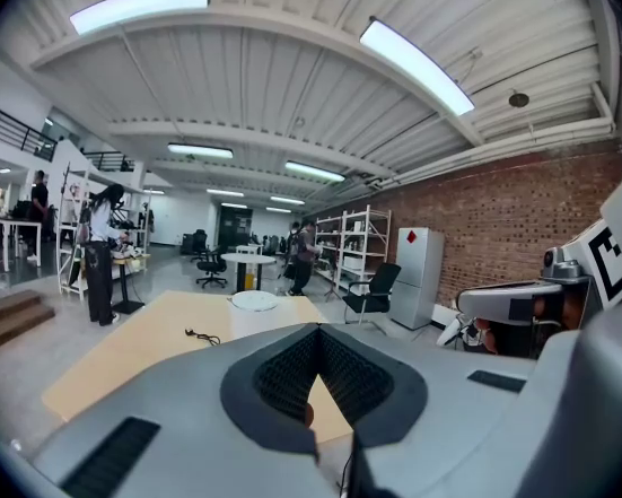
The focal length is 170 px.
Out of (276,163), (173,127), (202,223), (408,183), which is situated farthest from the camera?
(202,223)

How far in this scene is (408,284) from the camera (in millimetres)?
2331

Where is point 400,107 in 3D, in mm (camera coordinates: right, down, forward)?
(1083, -1720, 1550)

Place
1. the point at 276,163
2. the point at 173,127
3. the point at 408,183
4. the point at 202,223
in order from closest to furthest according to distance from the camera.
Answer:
1. the point at 173,127
2. the point at 408,183
3. the point at 276,163
4. the point at 202,223

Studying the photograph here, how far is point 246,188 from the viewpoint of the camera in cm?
525.9

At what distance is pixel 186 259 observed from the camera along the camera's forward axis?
16.852 ft

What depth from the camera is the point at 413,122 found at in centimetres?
175.2

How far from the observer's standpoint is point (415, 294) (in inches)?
86.12

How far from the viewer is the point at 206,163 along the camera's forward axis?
3.742 metres

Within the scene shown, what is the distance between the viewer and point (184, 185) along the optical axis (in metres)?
4.672

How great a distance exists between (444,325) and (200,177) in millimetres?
6995

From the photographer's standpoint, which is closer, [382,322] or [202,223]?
[382,322]

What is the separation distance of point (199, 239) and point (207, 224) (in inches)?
23.91

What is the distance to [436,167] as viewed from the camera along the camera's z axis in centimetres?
218.8

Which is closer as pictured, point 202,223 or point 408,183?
point 408,183

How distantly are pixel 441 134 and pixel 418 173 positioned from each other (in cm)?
77.3

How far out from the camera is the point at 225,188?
16.614ft

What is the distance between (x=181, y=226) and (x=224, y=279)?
131.11 inches

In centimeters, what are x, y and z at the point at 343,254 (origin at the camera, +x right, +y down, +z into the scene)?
(87.4, 15.4, 450.3)

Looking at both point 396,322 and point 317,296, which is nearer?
point 396,322

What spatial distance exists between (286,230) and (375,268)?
11.477 ft

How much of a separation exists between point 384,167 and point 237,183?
4325mm

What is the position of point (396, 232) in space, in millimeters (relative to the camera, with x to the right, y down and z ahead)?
(1790, -344, 3313)
